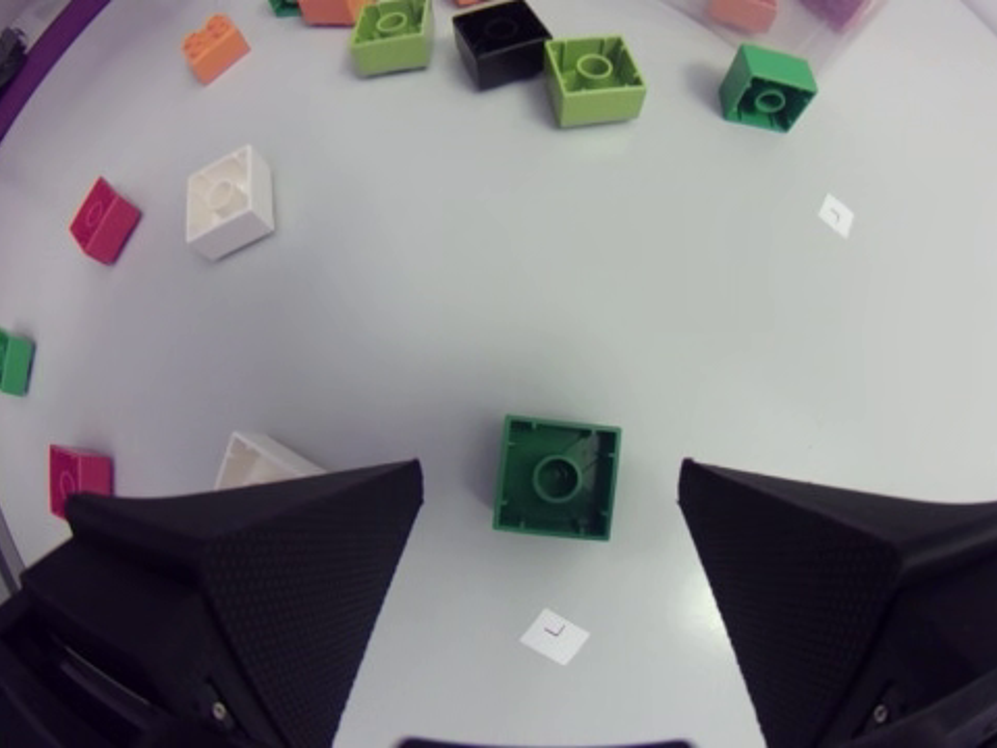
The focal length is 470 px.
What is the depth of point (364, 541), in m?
0.08
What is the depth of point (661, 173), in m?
0.17
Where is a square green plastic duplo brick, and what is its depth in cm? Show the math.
Location: (559, 456)
Opposite edges: (499, 472), (613, 485)
Apparent span = √((613 − 499)² + (485 − 472)²) = 115 px
Actual span ≈ 3.1 cm
Depth = focal length × actual span ÷ apparent span = 470 × 3.1 ÷ 115 = 12.7 cm
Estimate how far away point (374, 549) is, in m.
0.08
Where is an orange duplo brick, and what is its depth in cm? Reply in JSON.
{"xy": [212, 44], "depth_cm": 15.6}
